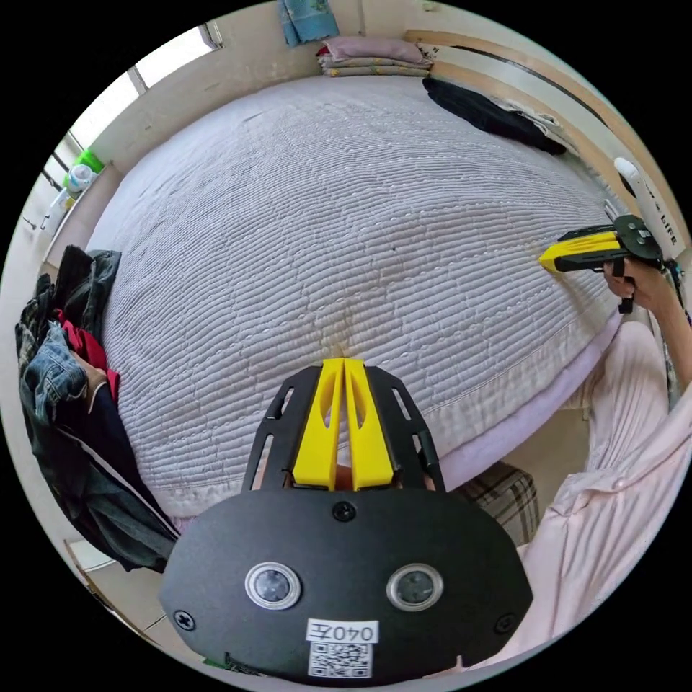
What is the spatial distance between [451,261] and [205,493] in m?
0.407

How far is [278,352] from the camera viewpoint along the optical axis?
0.662 feet

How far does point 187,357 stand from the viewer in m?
0.207

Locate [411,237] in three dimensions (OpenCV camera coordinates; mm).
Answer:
(73, -136, 212)

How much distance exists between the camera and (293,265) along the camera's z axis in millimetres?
217

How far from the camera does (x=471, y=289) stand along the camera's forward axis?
7.74 inches

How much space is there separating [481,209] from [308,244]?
10.10 inches

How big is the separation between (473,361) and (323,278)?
18.1 cm

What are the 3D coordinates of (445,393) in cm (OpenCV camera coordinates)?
(9.2, 3.9, 18.1)

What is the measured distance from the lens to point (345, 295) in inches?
8.17

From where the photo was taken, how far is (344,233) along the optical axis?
22.0 centimetres

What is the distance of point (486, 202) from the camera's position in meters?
0.216

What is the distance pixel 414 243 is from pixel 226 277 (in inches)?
9.35

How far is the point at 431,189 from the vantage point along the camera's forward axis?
0.227 m

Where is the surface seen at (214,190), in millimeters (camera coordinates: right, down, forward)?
(-279, -334, 281)

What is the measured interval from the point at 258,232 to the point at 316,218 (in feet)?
0.274

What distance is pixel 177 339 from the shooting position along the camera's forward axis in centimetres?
21.3

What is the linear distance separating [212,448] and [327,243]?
275 millimetres
